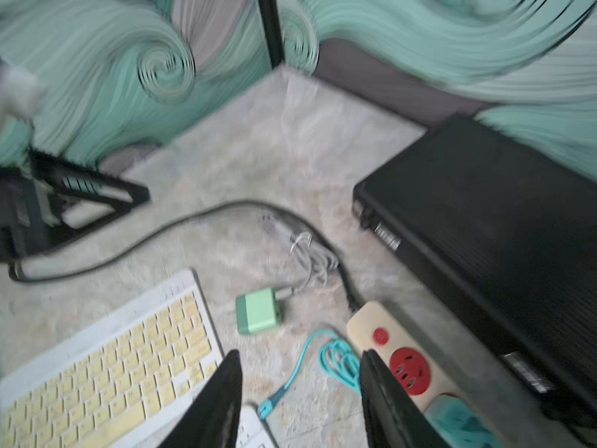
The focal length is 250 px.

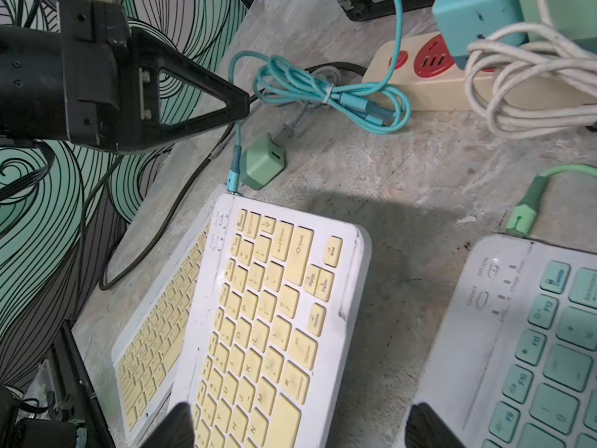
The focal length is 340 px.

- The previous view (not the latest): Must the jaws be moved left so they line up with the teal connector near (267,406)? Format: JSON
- {"result": true}
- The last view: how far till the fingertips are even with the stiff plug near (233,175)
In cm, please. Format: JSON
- {"result_cm": 23.4}
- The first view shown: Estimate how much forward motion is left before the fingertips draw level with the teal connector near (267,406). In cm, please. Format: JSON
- {"result_cm": 8.7}
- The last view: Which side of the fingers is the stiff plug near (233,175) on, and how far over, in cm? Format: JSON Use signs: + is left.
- {"left_cm": 5.8}
